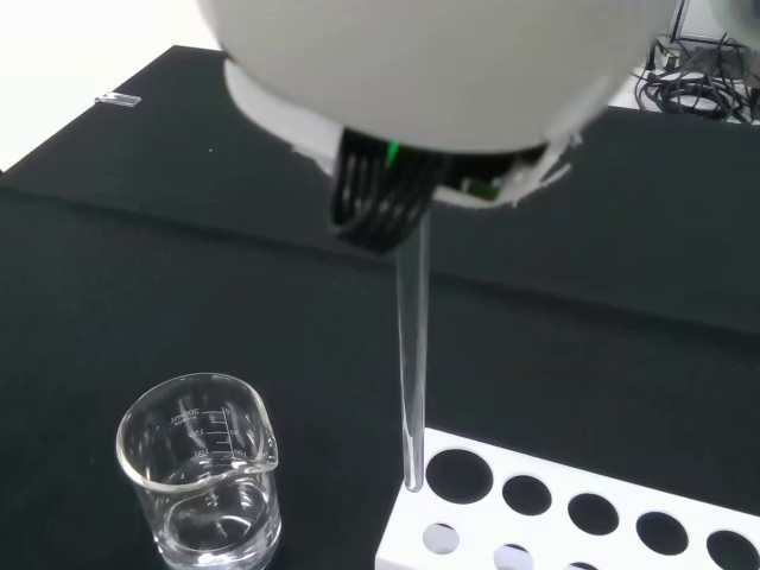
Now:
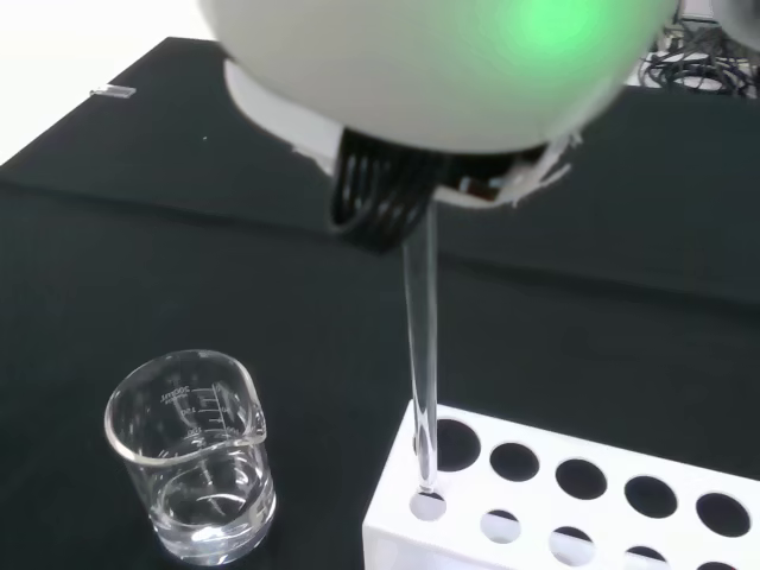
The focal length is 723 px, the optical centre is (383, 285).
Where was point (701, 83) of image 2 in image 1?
[696, 103]
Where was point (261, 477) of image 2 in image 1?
[268, 502]
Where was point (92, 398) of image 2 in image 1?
[95, 413]
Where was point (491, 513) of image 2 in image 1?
[504, 547]
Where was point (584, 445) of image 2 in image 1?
[596, 479]
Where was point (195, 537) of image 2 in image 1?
[200, 560]
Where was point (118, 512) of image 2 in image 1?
[121, 532]
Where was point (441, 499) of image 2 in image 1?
[452, 529]
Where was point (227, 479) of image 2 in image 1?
[233, 502]
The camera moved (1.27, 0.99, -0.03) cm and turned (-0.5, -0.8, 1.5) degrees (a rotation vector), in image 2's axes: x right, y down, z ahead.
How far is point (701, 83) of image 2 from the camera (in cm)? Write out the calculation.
In image 1: (696, 103)
Lens distortion: small
With the camera's turn undone = (696, 103) rotated by (0.5, 0.8, -1.5) degrees = (704, 87)
Shift in y = 87 - 83 = 4 px, too small to triangulate
Depth ~ 256.5 cm
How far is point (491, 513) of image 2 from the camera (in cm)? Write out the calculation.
In image 1: (504, 547)
Lens distortion: small
With the camera's turn undone = (504, 547) rotated by (0.5, 0.8, -1.5) degrees = (521, 537)
Shift in x = 521 - 491 = 30 px
Pixels from centre = 521 - 383 = 138 px
Depth = (focal length * move right - pixels from centre * move ahead) / shift = (723 * 1.27 - 138 * (-0.03)) / 30 = (918.21 - (-4.14)) / 30 = 922.35 / 30 = 30.7 cm
